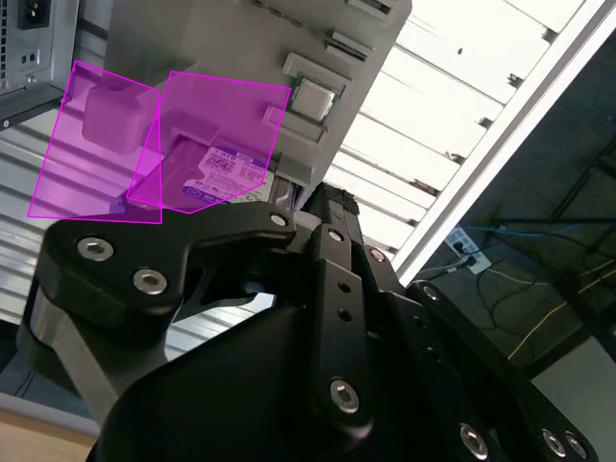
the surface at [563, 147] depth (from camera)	1192 millimetres
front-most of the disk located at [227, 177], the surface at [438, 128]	The disk located at [227, 177]
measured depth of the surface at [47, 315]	76 millimetres
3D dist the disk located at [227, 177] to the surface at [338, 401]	252 millimetres
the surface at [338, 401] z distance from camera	64 millimetres
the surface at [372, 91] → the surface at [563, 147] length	1150 millimetres
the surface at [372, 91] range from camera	335 millimetres
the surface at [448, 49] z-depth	316 millimetres
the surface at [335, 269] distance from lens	102 millimetres
